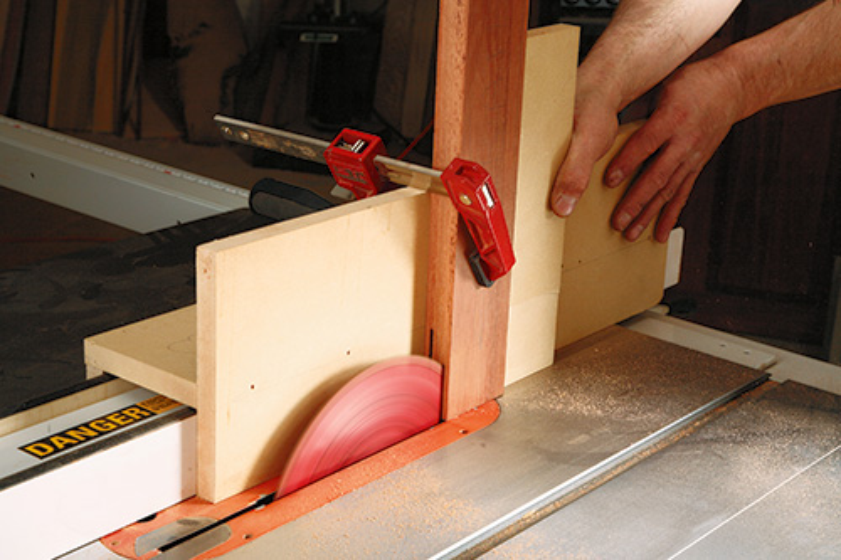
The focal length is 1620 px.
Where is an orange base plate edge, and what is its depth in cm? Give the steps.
Location: (303, 495)
Endpoints: (115, 552), (498, 414)
Span in the image = sqrt((498 - 115)^2 + (552 - 414)^2) = 407 px
Actual span ≈ 30.2 cm
Depth = focal length * actual span / span in the image = 1620 * 30.2 / 407 = 120.2 cm
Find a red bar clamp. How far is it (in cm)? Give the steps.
Location: (481, 219)
Endpoints: (458, 158), (500, 276)
Span in the image = sqrt((500 - 458)^2 + (276 - 158)^2) = 125 px
Actual span ≈ 9.5 cm
Depth = focal length * actual span / span in the image = 1620 * 9.5 / 125 = 123.1 cm
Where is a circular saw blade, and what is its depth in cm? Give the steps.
Location: (367, 419)
Endpoints: (276, 493), (441, 367)
Span in the image = sqrt((441 - 276)^2 + (493 - 367)^2) = 208 px
Actual span ≈ 15.9 cm
Depth = focal length * actual span / span in the image = 1620 * 15.9 / 208 = 123.8 cm
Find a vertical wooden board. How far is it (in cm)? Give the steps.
Location: (535, 197)
Endpoints: (525, 375), (552, 26)
Span in the image = sqrt((552 - 525)^2 + (375 - 26)^2) = 350 px
Actual span ≈ 29.4 cm
Depth = focal length * actual span / span in the image = 1620 * 29.4 / 350 = 136.1 cm
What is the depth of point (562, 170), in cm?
136.5
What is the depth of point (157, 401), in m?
1.213
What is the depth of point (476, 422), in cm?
131.2
